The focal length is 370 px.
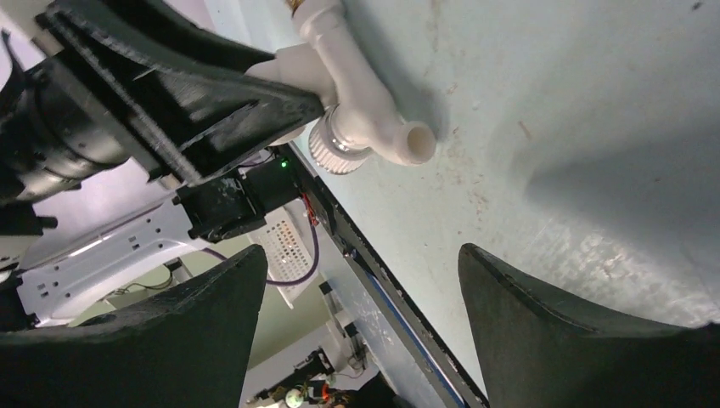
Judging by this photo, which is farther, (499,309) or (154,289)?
(154,289)

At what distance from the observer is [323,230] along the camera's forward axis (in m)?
0.558

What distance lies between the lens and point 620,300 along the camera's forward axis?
0.120m

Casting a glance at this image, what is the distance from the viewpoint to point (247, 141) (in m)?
0.209

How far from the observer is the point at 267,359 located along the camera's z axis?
219.3cm

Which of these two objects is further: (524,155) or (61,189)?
(61,189)

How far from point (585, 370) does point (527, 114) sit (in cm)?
8.0

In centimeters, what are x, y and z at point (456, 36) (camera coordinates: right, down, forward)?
(3.3, -5.9, 12.7)

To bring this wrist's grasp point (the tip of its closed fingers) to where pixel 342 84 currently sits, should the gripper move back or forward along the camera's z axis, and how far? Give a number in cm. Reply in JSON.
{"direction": "forward", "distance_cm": 2.7}

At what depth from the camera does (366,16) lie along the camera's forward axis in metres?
0.171

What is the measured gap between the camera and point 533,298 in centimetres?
8.5

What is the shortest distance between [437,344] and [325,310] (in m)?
1.997

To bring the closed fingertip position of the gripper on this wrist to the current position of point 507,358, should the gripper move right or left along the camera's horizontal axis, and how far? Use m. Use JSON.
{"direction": "right", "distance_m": 0.039}

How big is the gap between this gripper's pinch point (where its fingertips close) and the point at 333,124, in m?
0.077

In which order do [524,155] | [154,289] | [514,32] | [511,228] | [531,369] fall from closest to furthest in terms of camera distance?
[531,369] < [514,32] < [524,155] < [511,228] < [154,289]

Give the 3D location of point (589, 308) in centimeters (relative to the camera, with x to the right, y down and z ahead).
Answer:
(4.9, 2.3, 7.8)

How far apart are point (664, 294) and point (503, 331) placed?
0.164ft

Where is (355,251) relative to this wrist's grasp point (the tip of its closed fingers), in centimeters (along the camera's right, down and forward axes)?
(-0.9, 3.8, 29.1)

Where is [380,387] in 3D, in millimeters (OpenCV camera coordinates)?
(50, 518, 1033)

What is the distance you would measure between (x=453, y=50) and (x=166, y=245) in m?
0.408

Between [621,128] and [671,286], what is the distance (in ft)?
0.157

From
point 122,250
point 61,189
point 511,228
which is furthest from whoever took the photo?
point 122,250

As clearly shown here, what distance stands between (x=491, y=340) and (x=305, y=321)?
7.272 ft

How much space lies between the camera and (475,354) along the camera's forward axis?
0.265 m

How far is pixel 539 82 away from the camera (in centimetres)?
10.7

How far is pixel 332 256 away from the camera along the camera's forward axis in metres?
0.619

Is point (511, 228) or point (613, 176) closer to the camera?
point (613, 176)
